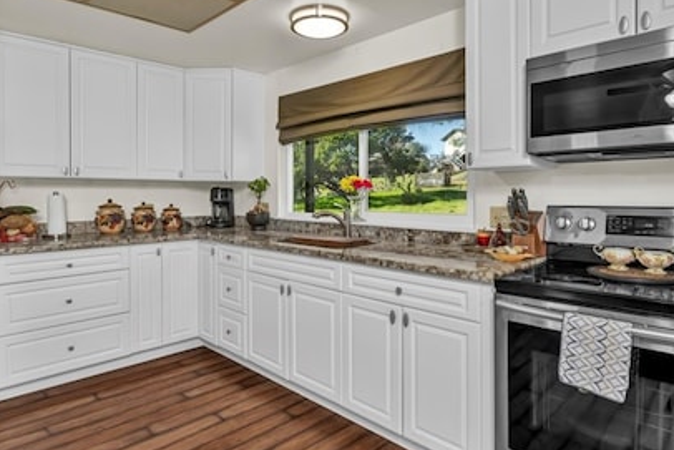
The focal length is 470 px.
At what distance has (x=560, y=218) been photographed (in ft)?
7.28

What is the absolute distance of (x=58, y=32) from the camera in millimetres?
2912

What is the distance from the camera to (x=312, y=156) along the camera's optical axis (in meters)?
3.82

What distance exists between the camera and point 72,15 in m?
2.63

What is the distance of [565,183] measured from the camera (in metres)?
2.26

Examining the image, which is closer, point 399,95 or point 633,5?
point 633,5

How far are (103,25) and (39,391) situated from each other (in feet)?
7.61

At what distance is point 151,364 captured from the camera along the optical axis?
11.1ft

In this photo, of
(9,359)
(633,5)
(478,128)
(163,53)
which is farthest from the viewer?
(163,53)

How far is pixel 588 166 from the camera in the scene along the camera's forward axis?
2.17 meters

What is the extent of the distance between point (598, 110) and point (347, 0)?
140 centimetres

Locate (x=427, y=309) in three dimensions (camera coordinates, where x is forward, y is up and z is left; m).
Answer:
(2.05, -0.36, -0.39)

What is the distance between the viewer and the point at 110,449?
2.29m

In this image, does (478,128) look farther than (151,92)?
No

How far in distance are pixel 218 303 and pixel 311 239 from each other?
0.88 meters

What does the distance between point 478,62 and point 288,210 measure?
2.22 meters

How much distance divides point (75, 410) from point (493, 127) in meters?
2.73

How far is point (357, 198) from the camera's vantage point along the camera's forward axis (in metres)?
3.19

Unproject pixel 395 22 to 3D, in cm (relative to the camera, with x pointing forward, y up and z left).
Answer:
(283, 126, -37)

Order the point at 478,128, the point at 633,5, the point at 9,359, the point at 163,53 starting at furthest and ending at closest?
1. the point at 163,53
2. the point at 9,359
3. the point at 478,128
4. the point at 633,5

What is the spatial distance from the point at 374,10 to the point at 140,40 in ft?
5.34

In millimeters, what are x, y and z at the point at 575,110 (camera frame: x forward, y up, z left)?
(1892, 472, -972)
